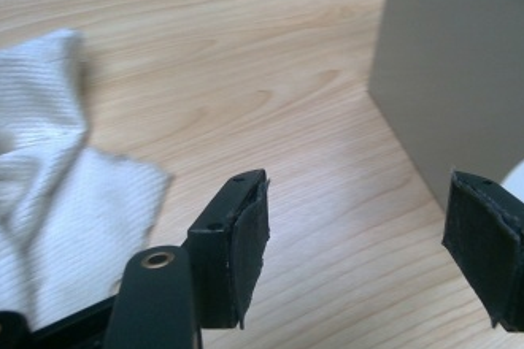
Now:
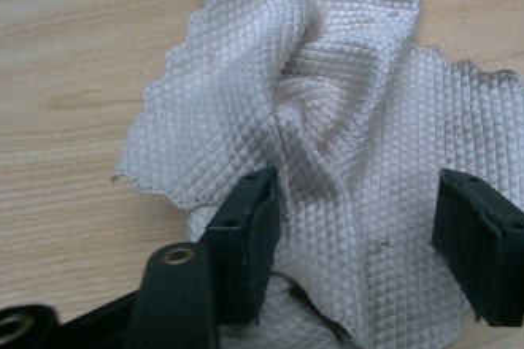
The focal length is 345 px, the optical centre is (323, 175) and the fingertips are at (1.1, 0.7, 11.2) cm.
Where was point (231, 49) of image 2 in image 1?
out of view
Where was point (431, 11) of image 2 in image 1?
[100, 122]
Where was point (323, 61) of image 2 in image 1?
[1, 170]
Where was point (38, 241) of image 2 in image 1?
out of view
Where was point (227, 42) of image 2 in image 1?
out of view
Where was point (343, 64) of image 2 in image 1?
[17, 170]
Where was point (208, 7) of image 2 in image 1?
out of view
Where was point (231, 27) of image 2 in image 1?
out of view
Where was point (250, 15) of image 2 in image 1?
out of view
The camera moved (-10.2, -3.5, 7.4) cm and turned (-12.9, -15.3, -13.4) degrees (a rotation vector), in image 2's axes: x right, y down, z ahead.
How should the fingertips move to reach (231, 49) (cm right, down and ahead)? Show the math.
In image 1: out of view, so can't triangulate
Depth by eye ≈ 10.3 cm
Right of the camera = (x − centre x) × depth ÷ focal length = (231 − 323) × 10.3 ÷ 345 = -2.7 cm
Down from the camera = (y − centre y) × depth ÷ focal length = (49 − 175) × 10.3 ÷ 345 = -3.8 cm
Offset = (right, down, depth) − fingertips = (-2.7, -3.8, 10.3) − (1.1, 0.7, 11.2) = (-3.8, -4.5, -0.9) cm
If I closed now, would that point be between the fingertips? no
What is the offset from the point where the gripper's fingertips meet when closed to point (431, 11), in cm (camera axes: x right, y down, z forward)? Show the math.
In image 1: (100, 122)
Lens distortion: small
Corrected for the turn = (100, 122) rotated by (12.9, 15.3, 13.4) degrees = (228, 11)
Parallax in x = 228 − 431 = -203 px
Pixels from centre = 228 − 323 = -95 px
Depth = (focal length × move right − pixels from centre × move ahead) ÷ parallax = (345 × (-10.2) − (-95) × 7.4) ÷ (-203) = (-3519 − (-703)) ÷ (-203) = -2816 ÷ (-203) = 13.9 cm
Right of the camera = (x − centre x) × depth ÷ focal length = (431 − 323) × 13.9 ÷ 345 = 4.4 cm
Down from the camera = (y − centre y) × depth ÷ focal length = (11 − 175) × 13.9 ÷ 345 = -6.6 cm
Offset = (right, down, depth) − fingertips = (4.4, -6.6, 13.9) − (1.1, 0.7, 11.2) = (3.3, -7.3, 2.7) cm
If I closed now, would that point be between the fingertips? no
